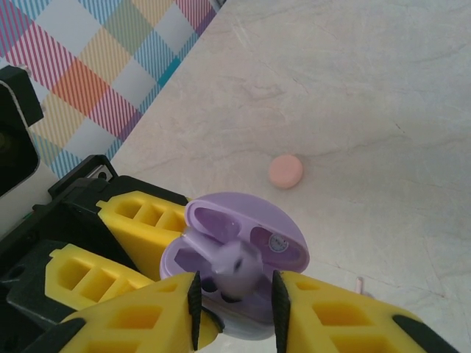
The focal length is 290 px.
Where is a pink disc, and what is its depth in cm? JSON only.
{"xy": [285, 171], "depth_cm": 39.6}
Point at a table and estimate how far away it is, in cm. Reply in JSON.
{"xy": [368, 88], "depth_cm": 41.2}
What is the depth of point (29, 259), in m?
0.11
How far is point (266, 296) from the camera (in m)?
0.10
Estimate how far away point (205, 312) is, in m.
0.10
